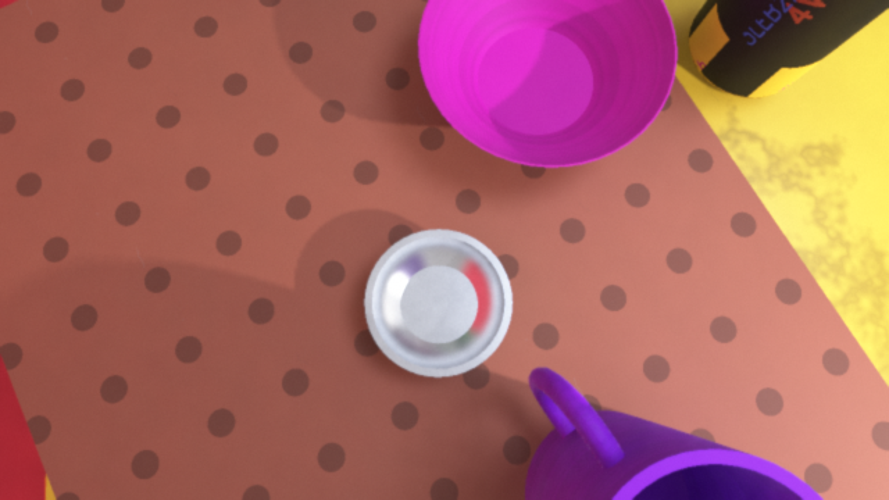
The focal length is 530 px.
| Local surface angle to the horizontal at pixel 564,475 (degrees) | 90 |
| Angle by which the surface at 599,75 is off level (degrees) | 46 |
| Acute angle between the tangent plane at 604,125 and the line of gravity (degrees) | 41 |
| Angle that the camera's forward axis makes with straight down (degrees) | 11 |
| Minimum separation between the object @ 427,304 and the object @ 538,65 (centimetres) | 4.7 |
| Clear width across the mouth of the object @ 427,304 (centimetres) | 7.2 |
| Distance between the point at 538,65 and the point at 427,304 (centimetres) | 16.4 |
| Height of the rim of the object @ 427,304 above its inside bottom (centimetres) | 1.7 |
